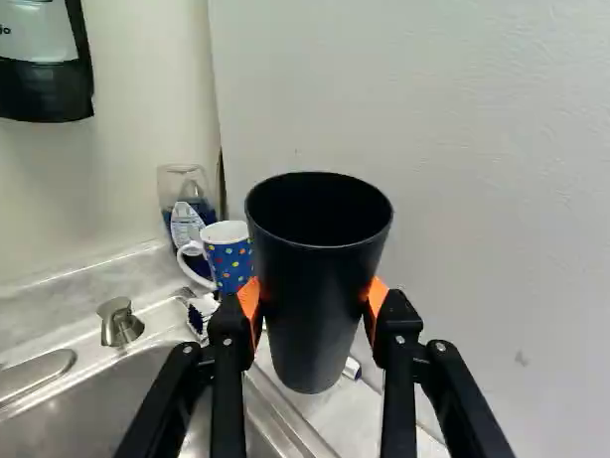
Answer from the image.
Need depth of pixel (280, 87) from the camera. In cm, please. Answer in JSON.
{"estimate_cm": 30.0}
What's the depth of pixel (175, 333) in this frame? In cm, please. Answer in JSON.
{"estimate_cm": 38.3}
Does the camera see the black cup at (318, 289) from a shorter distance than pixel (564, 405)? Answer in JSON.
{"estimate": true}
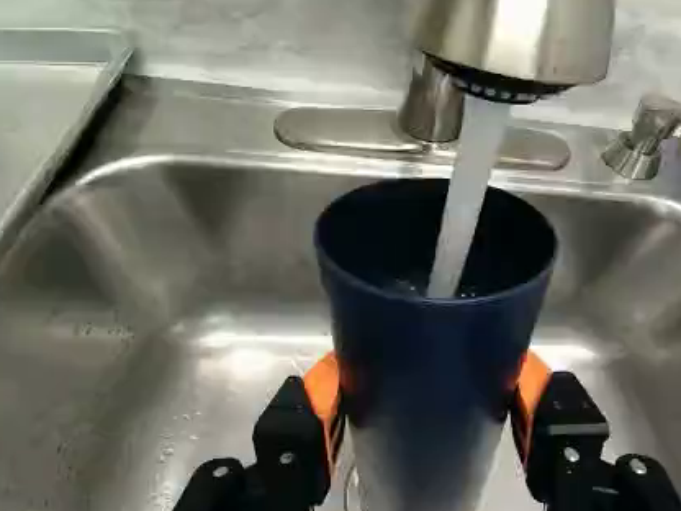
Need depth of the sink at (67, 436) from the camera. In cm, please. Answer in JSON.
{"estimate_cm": 30.1}
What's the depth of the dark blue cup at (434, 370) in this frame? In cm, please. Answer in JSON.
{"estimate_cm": 11.0}
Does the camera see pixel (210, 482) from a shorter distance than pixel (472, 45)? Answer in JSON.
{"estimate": false}
